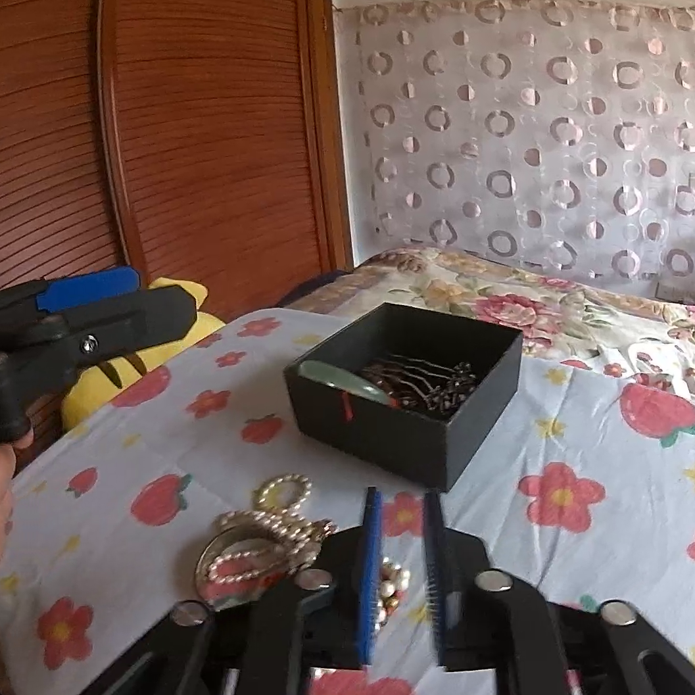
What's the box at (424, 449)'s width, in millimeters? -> 140 millimeters
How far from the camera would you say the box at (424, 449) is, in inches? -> 8.9 inches
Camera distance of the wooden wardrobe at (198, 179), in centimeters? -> 80.0 centimeters
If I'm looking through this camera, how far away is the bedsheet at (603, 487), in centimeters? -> 23.5 centimeters
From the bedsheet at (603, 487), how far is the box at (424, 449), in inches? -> 4.8 inches
